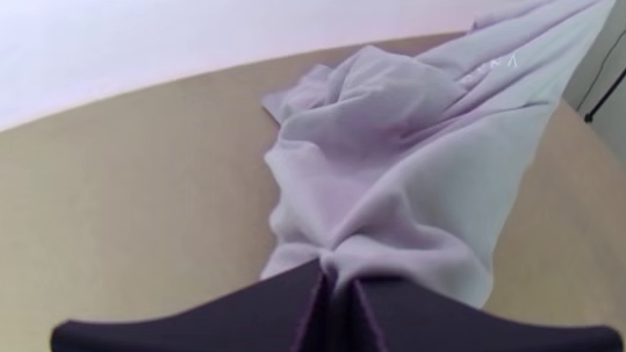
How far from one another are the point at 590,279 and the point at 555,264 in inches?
2.58

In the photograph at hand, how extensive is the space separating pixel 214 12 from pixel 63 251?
1.005 ft

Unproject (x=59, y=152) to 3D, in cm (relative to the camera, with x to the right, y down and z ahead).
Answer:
(-26.7, -2.2, 36.2)

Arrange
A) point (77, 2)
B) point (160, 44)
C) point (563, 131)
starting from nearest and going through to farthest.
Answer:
point (77, 2)
point (160, 44)
point (563, 131)

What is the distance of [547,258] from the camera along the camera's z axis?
1.385ft

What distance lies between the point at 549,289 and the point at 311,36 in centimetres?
46.2

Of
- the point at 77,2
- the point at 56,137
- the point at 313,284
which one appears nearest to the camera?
the point at 313,284

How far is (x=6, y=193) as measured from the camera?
318mm

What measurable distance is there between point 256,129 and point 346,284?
36.8 centimetres

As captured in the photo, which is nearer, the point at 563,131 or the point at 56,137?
the point at 56,137

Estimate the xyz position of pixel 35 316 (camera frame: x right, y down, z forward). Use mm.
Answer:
(-236, 120, 265)

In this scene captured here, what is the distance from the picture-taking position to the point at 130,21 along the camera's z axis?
0.377m

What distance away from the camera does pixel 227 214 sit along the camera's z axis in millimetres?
371

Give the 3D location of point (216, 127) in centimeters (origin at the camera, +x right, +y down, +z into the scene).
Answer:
(-10.6, -5.3, 43.0)

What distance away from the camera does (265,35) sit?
0.503m

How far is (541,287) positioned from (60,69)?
588 millimetres

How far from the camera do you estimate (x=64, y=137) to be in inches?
14.71

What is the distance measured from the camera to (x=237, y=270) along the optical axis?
341 millimetres

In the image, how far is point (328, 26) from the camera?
1.816 ft

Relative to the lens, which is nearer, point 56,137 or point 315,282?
point 315,282

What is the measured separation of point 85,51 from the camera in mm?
368

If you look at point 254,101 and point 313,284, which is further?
point 254,101

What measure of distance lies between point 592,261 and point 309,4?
1.703ft
